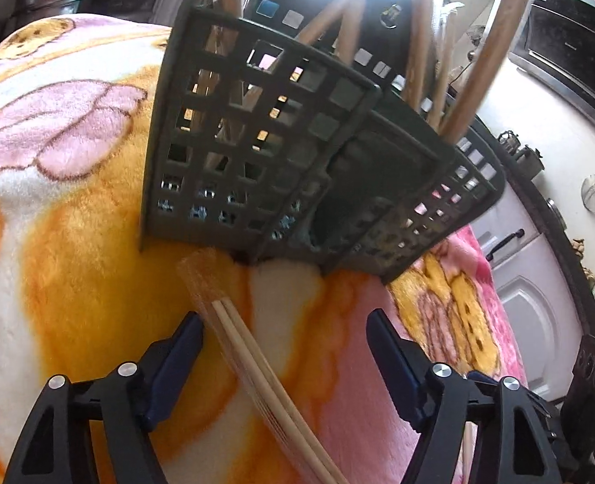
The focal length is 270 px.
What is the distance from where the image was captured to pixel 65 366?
0.217 ft

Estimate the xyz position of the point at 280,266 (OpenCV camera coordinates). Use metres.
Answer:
(-0.010, 0.014, 0.152)

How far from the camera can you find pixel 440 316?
21.5cm

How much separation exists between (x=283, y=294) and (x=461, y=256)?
0.900 ft

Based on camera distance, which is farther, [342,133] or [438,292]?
[438,292]

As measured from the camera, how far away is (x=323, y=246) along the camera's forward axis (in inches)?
5.97

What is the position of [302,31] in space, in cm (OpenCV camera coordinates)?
(0.4, -10.1, 10.0)

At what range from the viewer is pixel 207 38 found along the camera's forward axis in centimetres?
5.4

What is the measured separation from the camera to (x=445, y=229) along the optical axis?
15.4 cm

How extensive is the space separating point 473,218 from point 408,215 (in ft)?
0.167

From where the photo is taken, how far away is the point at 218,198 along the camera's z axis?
4.22 inches

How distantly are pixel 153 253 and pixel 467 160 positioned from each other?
0.518ft

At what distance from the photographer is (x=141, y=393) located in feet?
0.199

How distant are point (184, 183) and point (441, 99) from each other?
161mm

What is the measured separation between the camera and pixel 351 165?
10.9 cm

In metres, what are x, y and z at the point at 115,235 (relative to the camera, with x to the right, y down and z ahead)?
(-0.088, -0.004, 0.109)

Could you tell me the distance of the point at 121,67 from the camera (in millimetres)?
186

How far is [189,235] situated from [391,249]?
0.120 metres

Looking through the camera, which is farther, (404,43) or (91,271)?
(404,43)

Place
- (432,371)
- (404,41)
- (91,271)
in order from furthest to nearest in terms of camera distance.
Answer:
(404,41) → (91,271) → (432,371)

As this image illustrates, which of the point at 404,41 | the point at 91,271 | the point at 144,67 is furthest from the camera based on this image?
the point at 144,67

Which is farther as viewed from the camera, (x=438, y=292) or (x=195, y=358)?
(x=438, y=292)

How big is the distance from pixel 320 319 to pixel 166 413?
0.322ft
